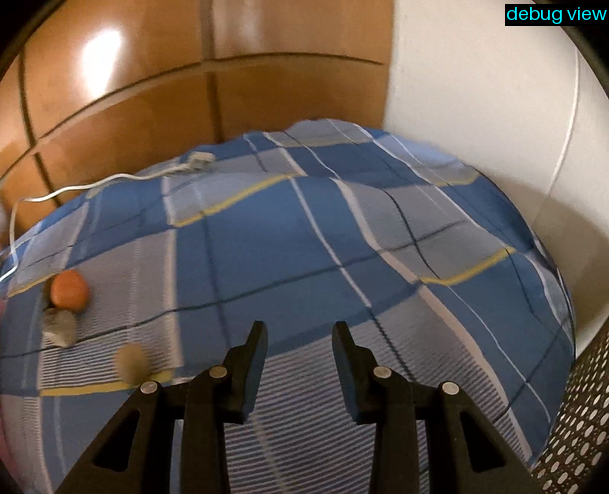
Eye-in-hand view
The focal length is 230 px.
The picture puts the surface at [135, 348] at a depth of 11.0 cm.
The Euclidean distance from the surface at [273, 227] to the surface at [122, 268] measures 15.4 cm.
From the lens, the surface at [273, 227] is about 20.7 cm away.
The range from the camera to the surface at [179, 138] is 33.7 cm.
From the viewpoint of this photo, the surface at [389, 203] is 19.7 cm away.
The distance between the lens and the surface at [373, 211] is 20.0 cm.
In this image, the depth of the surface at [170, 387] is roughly 6.9 cm.
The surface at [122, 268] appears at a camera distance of 17.7 cm.
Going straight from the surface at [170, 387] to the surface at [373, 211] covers 19.8 cm.
